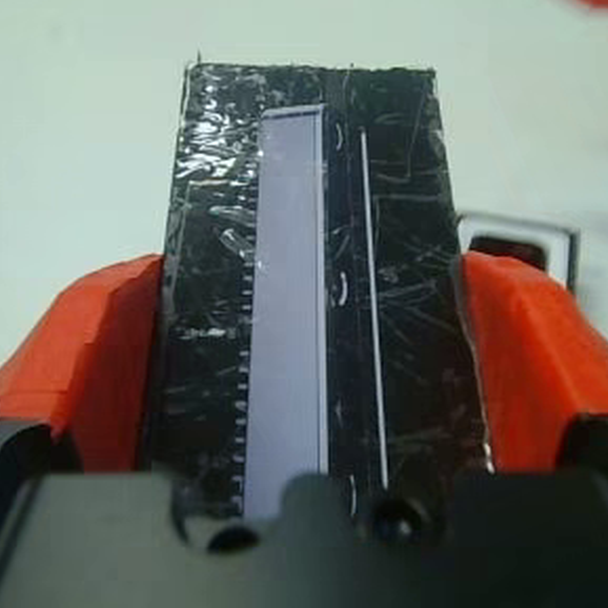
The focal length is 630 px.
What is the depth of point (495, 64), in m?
0.414
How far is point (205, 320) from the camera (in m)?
0.113
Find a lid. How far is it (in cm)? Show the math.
Location: (312, 291)
Endpoints: (162, 289), (450, 295)
Size in the image = √((450 - 162)² + (295 - 289)²) = 288 px
Actual size ≈ 5.3 cm
Distance = focal length × actual size / size in the image = 630 × 5.3 / 288 = 11.6 cm
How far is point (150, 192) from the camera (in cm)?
31.8
